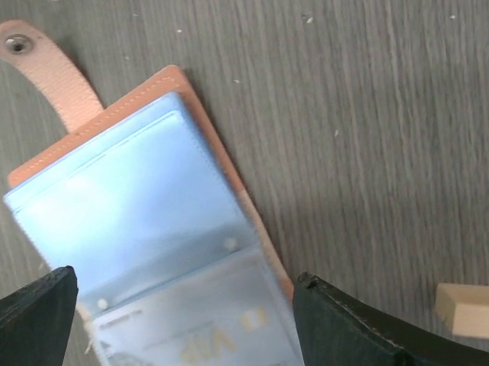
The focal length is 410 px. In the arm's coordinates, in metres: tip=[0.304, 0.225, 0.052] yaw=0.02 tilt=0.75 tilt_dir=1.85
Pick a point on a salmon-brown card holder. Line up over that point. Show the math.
Salmon-brown card holder: at (72, 182)
Going straight down, the gripper lands at: (200, 261)
Error right in the image ≈ -0.056 m
Error up in the image ≈ 0.034 m
Image right, in the arm's axes = (cos(yaw), sin(yaw)) = (cos(0.02), sin(0.02)) = (1.000, 0.020)
Image up, in the arm's axes = (-sin(yaw), cos(yaw)) = (-0.020, 1.000)
Move = error right · image right + error up · image up = -0.056 · (1.000, 0.020) + 0.034 · (-0.020, 1.000) = (-0.057, 0.033) m
Goal = tip + move = (0.304, 0.225) + (-0.057, 0.033) = (0.247, 0.258) m
Length of the move = √((-0.057)² + 0.033²) = 0.066 m
Lined up to begin with (within 0.02 m)? 0.066 ≥ 0.02, so no
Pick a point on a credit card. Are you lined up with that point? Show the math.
Credit card: at (196, 344)
Going straight down, the gripper lands at: (200, 261)
Error right in the image ≈ -0.001 m
Error up in the image ≈ -0.036 m
Image right, in the arm's axes = (cos(yaw), sin(yaw)) = (cos(0.02), sin(0.02)) = (1.000, 0.020)
Image up, in the arm's axes = (-sin(yaw), cos(yaw)) = (-0.020, 1.000)
Move = error right · image right + error up · image up = -0.001 · (1.000, 0.020) + (-0.036) · (-0.020, 1.000) = (0.000, -0.036) m
Goal = tip + move = (0.304, 0.225) + (0.000, -0.036) = (0.304, 0.189) m
Length of the move = √(0.000² + (-0.036)²) = 0.036 m
Lined up (within 0.02 m)? 0.036 ≥ 0.02, so no
